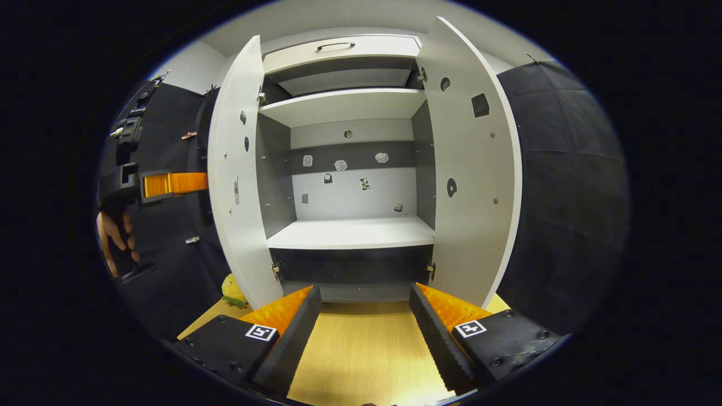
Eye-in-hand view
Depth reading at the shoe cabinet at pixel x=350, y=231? Around 0.514 meters.
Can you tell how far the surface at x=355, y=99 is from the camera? Maybe 0.416 meters.
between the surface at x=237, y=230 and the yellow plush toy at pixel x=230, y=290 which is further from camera Looks like the yellow plush toy at pixel x=230, y=290.
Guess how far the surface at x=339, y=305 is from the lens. The camera is 0.524 meters from the surface at x=339, y=305.
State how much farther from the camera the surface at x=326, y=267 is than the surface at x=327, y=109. Approximately 0.139 meters.
